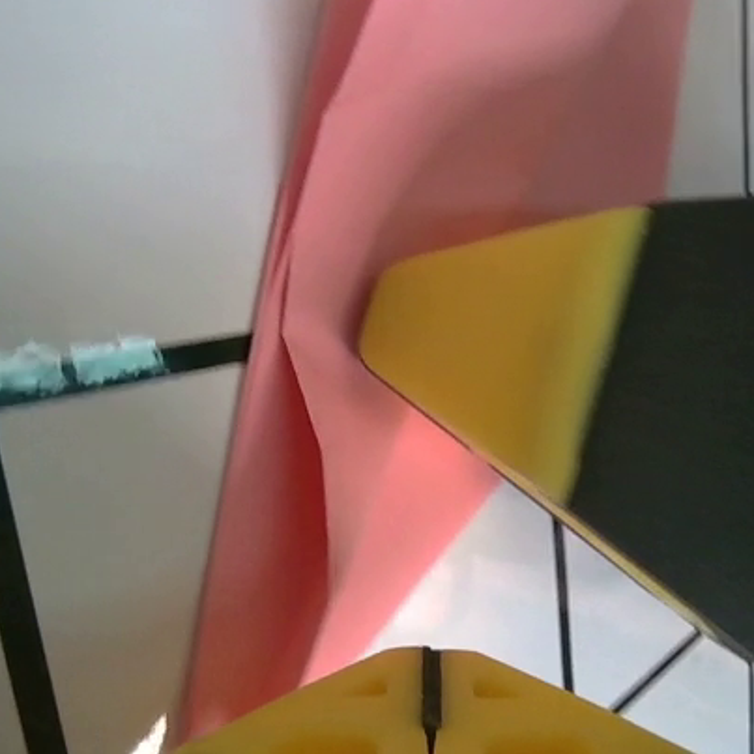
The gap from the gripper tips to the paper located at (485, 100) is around 96 mm.
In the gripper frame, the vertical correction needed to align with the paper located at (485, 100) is 65 mm up.
